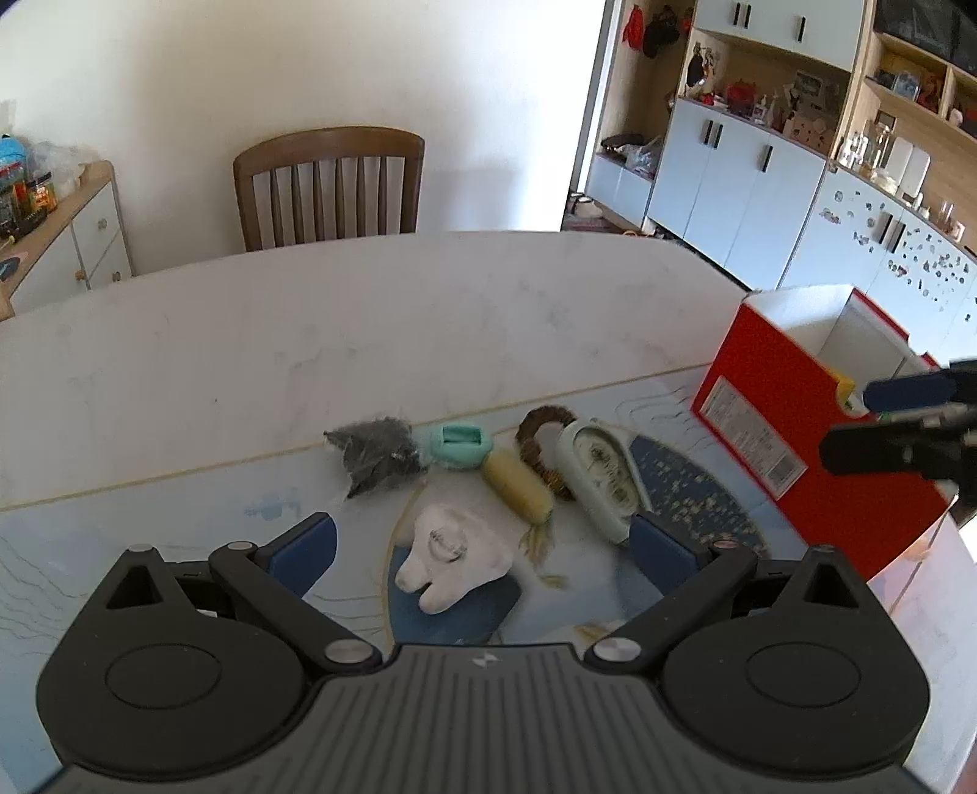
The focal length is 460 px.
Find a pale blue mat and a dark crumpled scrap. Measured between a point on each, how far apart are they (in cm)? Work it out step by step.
Pale blue mat: pixel (184, 526), depth ~ 21.7 cm
Dark crumpled scrap: pixel (376, 455), depth ~ 24.6 cm
Offset across the image ~ 12.2 cm
Depth offset = 24.6 - 21.7 = 2.9 cm
Straight-line distance = sqrt(offset across the image**2 + depth offset**2) = sqrt(12.2**2 + 2.9**2) = 12.5 cm
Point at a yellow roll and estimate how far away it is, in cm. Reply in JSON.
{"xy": [516, 489], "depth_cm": 25.0}
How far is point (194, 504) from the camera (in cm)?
22.8
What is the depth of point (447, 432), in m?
0.276
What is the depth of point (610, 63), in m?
2.191
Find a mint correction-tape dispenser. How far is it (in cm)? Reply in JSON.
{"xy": [602, 477], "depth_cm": 25.9}
